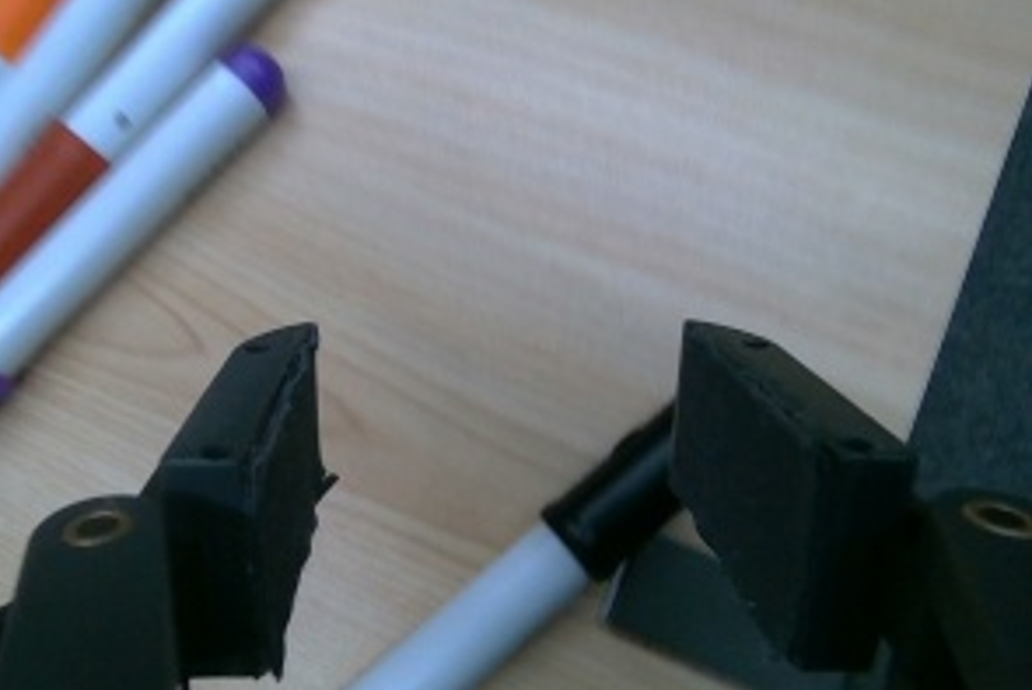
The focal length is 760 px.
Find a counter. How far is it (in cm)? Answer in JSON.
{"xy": [673, 134], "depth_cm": 17.0}
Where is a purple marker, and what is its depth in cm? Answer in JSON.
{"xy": [47, 295], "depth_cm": 15.9}
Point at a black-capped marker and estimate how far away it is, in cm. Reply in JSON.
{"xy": [516, 593], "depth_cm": 14.4}
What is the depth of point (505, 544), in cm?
15.5
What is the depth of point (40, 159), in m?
0.165
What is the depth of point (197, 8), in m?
0.171
